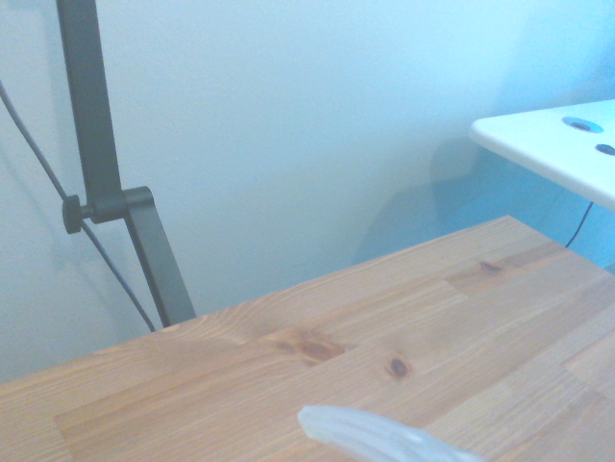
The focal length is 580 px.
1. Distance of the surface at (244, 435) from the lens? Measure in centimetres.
37.2
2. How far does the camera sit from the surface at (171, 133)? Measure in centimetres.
72.4
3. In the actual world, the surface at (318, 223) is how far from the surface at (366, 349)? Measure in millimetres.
542
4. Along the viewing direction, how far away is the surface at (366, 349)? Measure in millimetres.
463
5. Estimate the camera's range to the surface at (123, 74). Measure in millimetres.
646
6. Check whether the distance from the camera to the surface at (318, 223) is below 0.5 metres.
No.
